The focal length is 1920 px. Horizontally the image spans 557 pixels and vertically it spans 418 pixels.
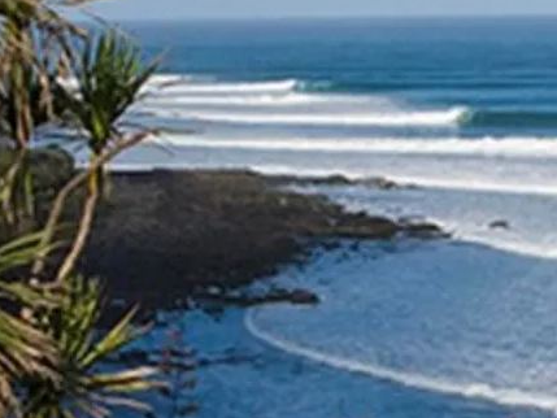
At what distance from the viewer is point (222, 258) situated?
29.4 m

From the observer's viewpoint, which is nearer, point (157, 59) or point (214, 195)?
point (157, 59)

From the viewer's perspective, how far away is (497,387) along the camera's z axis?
20483 mm

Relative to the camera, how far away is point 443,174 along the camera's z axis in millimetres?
44570

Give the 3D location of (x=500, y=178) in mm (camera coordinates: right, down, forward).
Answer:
(5082, -701, 43735)

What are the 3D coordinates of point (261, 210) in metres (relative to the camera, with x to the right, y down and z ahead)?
(-0.30, 0.04, 34.47)

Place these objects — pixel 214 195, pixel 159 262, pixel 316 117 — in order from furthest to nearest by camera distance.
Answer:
1. pixel 316 117
2. pixel 214 195
3. pixel 159 262

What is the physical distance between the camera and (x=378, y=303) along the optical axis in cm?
2588

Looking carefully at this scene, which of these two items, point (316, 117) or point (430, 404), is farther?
point (316, 117)

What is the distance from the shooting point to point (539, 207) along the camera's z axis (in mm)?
37804

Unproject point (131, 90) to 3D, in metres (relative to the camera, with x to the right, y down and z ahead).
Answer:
(-0.60, -0.49, 7.94)

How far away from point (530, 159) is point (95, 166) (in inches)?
1636

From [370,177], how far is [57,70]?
35.7m

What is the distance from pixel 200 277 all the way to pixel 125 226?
4685 mm

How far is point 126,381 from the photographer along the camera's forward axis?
25.2 ft

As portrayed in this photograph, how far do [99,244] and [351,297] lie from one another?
5.68 meters

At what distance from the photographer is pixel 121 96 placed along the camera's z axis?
7.98m

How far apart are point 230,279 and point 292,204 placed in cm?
793

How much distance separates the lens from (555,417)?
18952mm

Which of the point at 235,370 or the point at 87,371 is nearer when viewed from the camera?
the point at 87,371

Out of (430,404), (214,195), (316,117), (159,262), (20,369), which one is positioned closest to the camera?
(20,369)

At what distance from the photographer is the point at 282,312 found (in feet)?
83.0

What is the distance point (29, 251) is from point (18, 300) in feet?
0.88
